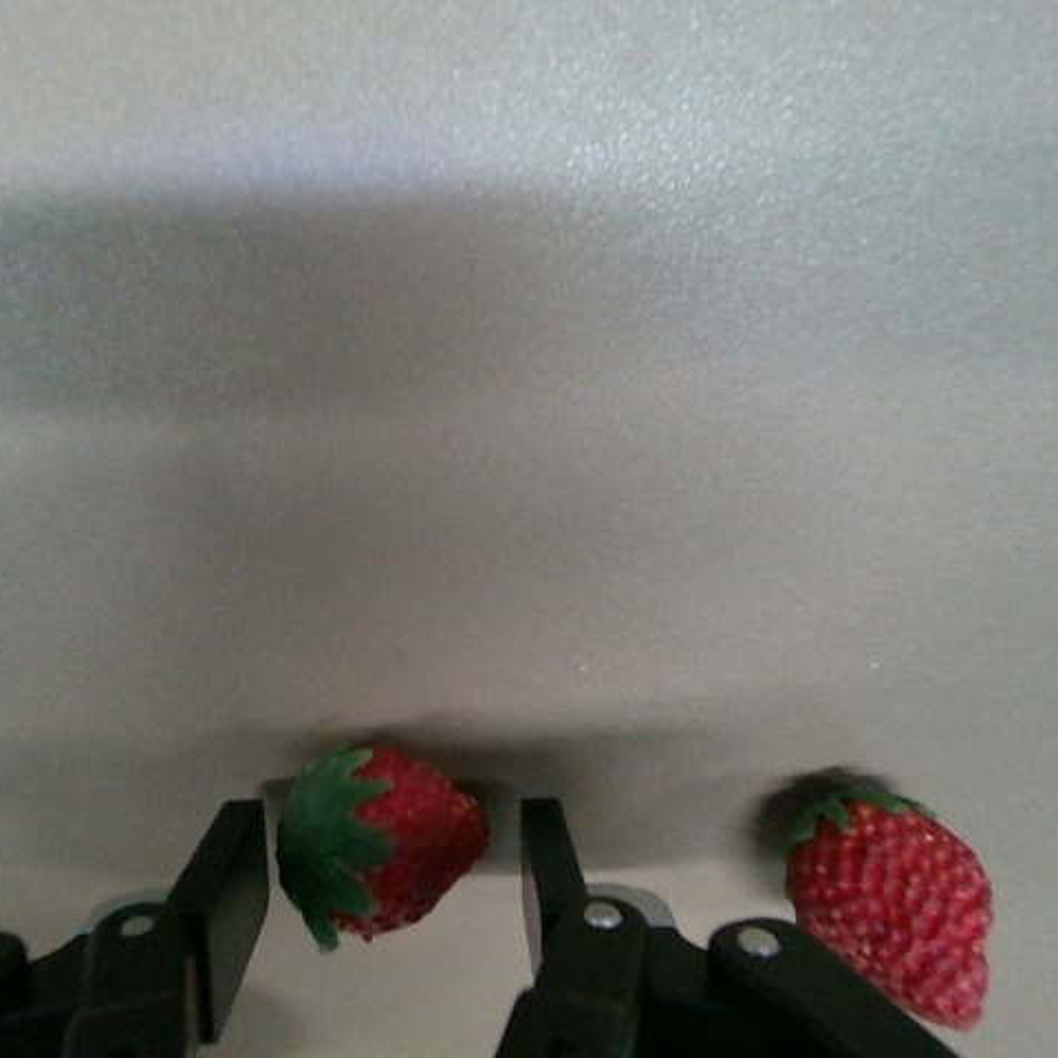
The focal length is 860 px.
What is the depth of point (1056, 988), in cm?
17.1
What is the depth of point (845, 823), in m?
0.145
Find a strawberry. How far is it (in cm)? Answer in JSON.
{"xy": [378, 836], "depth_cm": 13.3}
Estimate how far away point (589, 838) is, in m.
0.160
